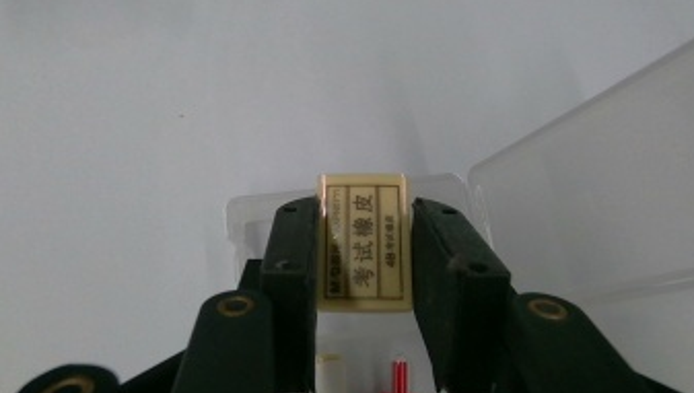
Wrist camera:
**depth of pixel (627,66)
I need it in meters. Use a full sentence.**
The estimated depth of pixel (627,66) from the camera is 0.179 m.

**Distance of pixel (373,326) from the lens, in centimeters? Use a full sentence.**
Pixel (373,326) is at a depth of 14.0 cm.

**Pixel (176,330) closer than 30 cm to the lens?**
Yes

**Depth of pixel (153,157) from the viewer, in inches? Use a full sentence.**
From the viewpoint of this photo, pixel (153,157) is 6.1 in away.

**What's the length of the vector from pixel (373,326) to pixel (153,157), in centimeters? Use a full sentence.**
The vector from pixel (373,326) to pixel (153,157) has a length of 9.6 cm.

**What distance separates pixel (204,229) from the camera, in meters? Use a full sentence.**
From where the picture was taken, pixel (204,229) is about 0.148 m away.

